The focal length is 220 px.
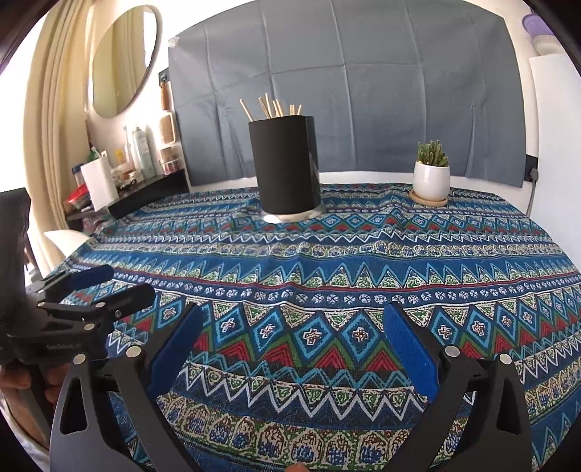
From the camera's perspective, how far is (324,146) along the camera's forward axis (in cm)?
57.6

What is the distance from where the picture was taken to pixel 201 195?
1.937ft

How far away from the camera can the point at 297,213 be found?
358 mm

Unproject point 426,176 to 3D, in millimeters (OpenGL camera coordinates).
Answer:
(251, 120, -340)

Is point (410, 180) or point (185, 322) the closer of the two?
point (185, 322)

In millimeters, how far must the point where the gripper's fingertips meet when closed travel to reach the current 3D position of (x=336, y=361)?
57

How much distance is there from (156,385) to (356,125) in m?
0.630

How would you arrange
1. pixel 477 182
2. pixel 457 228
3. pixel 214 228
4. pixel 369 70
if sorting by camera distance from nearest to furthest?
1. pixel 457 228
2. pixel 214 228
3. pixel 369 70
4. pixel 477 182

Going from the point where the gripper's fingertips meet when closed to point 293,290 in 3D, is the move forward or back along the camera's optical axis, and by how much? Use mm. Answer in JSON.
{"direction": "forward", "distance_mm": 81}

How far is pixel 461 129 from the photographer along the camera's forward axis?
1.386 feet

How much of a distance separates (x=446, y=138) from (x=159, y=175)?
0.982 m

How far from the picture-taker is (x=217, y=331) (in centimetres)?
17.6

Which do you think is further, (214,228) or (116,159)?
(116,159)

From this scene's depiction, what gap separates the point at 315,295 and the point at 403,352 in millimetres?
128

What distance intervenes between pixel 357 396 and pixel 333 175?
0.581m

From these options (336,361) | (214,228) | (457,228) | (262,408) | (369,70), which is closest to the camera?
(262,408)

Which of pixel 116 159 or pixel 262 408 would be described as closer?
pixel 262 408

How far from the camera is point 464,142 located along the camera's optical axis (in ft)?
1.437

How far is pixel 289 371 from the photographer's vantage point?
136 mm

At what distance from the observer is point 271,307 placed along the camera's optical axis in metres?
0.197

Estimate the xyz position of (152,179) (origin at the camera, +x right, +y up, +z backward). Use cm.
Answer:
(-50.8, 23.1, -69.2)

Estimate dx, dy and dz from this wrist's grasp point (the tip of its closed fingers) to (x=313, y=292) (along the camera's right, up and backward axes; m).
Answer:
(0.022, -0.011, -0.079)

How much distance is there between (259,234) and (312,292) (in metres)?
0.150

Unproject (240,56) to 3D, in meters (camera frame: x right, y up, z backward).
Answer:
(-0.146, 0.557, -0.487)

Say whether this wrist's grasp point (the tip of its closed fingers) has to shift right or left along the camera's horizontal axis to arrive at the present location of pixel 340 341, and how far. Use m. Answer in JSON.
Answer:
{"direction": "right", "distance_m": 0.037}

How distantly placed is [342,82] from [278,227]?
1.458ft

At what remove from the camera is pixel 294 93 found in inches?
20.35
